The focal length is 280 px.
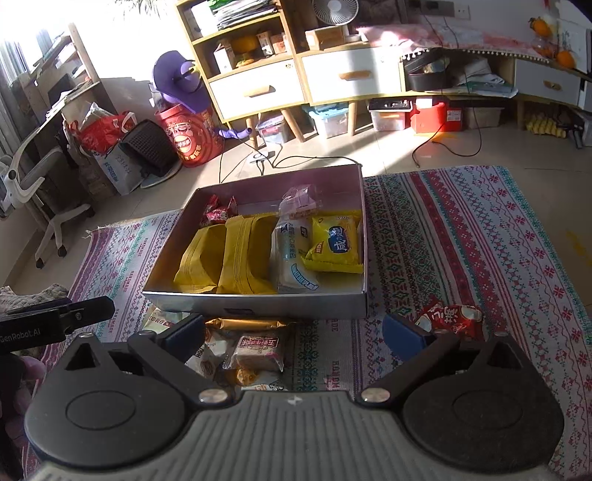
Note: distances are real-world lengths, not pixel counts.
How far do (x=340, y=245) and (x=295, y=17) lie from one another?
39.21 inches

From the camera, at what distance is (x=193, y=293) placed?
0.26 meters

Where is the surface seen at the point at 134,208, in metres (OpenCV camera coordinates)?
(-0.803, -0.219, 1.215)

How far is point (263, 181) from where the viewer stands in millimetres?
371

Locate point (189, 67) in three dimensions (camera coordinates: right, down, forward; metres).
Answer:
(-0.435, -0.771, 0.909)

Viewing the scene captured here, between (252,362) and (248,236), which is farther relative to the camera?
(248,236)

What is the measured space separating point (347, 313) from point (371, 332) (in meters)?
0.03

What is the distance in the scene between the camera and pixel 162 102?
1057 mm

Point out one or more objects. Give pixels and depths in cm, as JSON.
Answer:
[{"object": "dark red label", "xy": [261, 342], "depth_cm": 22.5}, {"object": "long pale blue-and-white packet", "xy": [294, 255], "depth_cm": 27.8}, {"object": "red-and-white packet", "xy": [450, 318], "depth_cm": 18.9}, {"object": "slim gold-wrapped bar", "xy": [244, 325], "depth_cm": 23.8}]

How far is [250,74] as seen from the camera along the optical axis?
890 millimetres

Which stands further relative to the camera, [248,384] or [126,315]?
[126,315]

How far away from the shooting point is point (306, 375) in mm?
221

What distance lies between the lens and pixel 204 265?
28.5cm

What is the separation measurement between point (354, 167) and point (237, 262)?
7.45 inches

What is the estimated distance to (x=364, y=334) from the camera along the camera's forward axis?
0.767ft

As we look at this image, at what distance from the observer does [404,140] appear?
98.2 cm

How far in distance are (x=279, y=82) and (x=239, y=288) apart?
37.17 inches
